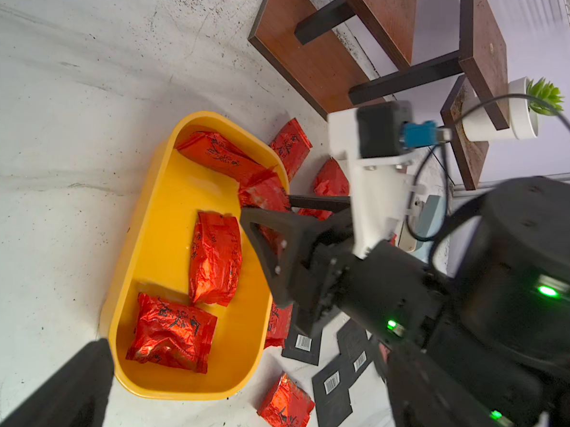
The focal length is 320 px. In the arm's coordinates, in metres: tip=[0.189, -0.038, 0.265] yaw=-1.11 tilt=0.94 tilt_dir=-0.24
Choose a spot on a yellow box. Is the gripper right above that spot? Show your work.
Yellow box: pixel (183, 188)
Going straight down, the gripper lands at: (60, 286)
Offset right in the image ≈ 0.112 m
Offset up in the image ≈ 0.092 m
Image right, in the arm's axes = (cos(yaw), sin(yaw)) = (cos(-1.11), sin(-1.11)) = (0.445, -0.896)
Image up, in the arm's axes = (-sin(yaw), cos(yaw)) = (0.896, 0.445)
Move = offset right * image right + offset up * image up = 0.112 * (0.445, -0.896) + 0.092 * (0.896, 0.445) = (0.132, -0.059) m
New position = tip + move = (0.189, -0.038) + (0.132, -0.059) = (0.321, -0.097) m
Distance to move = sqrt(0.132^2 + (-0.059)^2) = 0.145 m
Lined up (within 0.02 m)? 0.145 >= 0.02, so no
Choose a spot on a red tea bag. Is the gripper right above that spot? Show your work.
Red tea bag: pixel (285, 408)
Going straight down, the gripper lands at: (60, 286)
Offset right in the image ≈ 0.262 m
Offset up in the image ≈ -0.158 m
Image right, in the arm's axes = (cos(yaw), sin(yaw)) = (cos(-1.11), sin(-1.11)) = (0.445, -0.896)
Image up, in the arm's axes = (-sin(yaw), cos(yaw)) = (0.896, 0.445)
Move = offset right * image right + offset up * image up = 0.262 * (0.445, -0.896) + (-0.158) * (0.896, 0.445) = (-0.025, -0.305) m
New position = tip + move = (0.189, -0.038) + (-0.025, -0.305) = (0.164, -0.343) m
Distance to move = sqrt((-0.025)^2 + (-0.305)^2) = 0.306 m
Lined up (within 0.02 m)? 0.306 >= 0.02, so no
